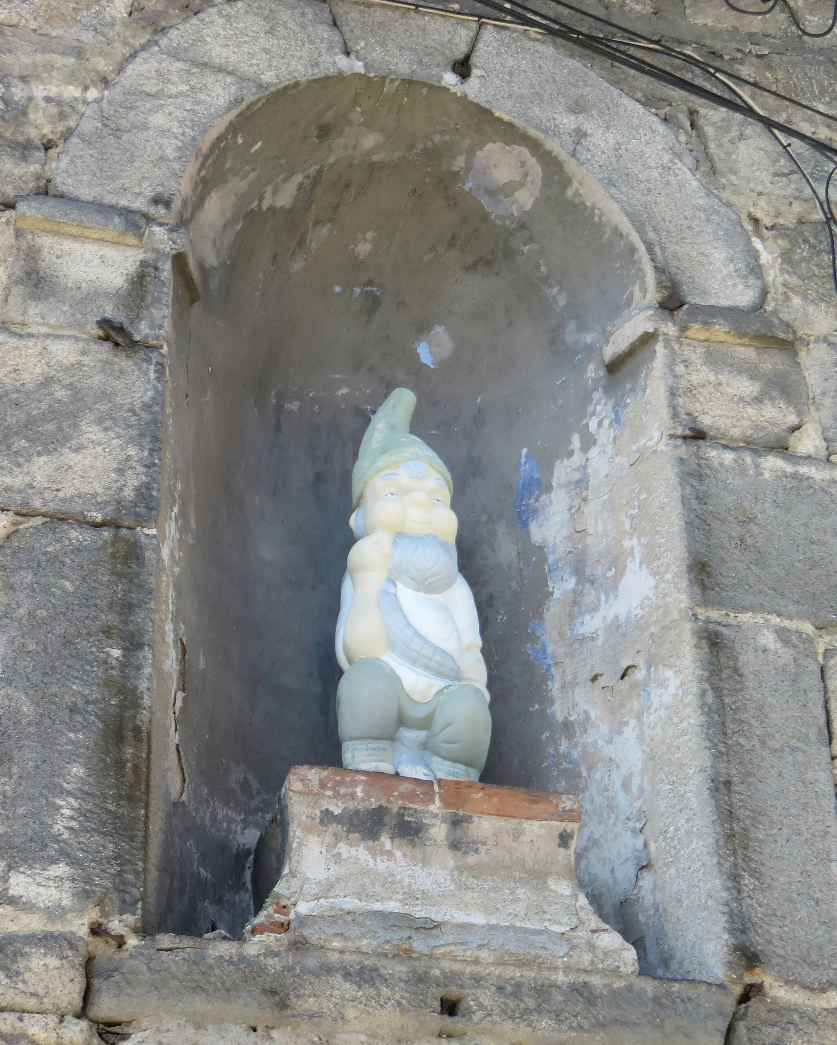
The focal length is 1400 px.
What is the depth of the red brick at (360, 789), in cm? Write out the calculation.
Endpoints: (286, 778), (436, 797)
Actual size ≈ 32.0 cm
Size in the image = sqrt((436 - 286)^2 + (797 - 778)^2) = 151 px
Distance = focal length * actual size / size in the image = 1400 * 32.0 / 151 = 296.7 cm
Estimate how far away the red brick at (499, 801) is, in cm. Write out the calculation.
Endpoints: (437, 794), (579, 809)
Actual size ≈ 30.7 cm
Size in the image = sqrt((579 - 437)^2 + (809 - 794)^2) = 143 px
Distance = focal length * actual size / size in the image = 1400 * 30.7 / 143 = 300.6 cm
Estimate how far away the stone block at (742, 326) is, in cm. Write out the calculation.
Endpoints: (675, 320), (793, 332)
Actual size ≈ 31.7 cm
Size in the image = sqrt((793 - 675)^2 + (332 - 320)^2) = 119 px
Distance = focal length * actual size / size in the image = 1400 * 31.7 / 119 = 372.9 cm
